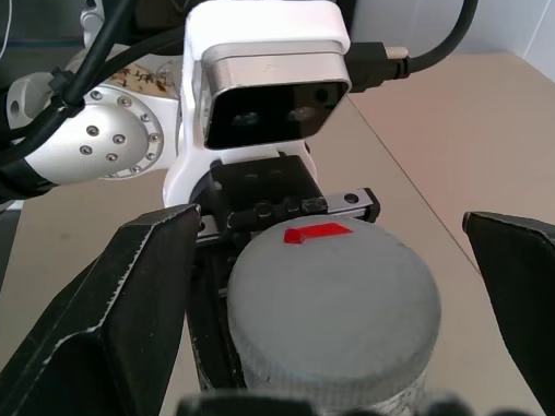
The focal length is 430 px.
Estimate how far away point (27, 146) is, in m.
0.17
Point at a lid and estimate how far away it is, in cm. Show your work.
Pixel: (333, 297)
Edges: (228, 284), (432, 348)
Size in the image = sqrt((432 - 228)^2 + (348 - 284)^2) = 214 px
Physical size ≈ 4.6 cm
Distance from the camera = focal length * physical size / size in the image = 430 * 4.6 / 214 = 9.2 cm
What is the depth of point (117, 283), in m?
0.06
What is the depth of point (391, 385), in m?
0.08
